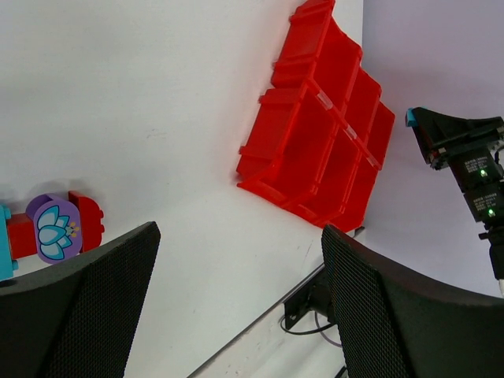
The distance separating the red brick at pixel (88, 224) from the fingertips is 221 mm.
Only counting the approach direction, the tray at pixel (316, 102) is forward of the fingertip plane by 337 mm.
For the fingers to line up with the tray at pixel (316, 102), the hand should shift 104 mm right.
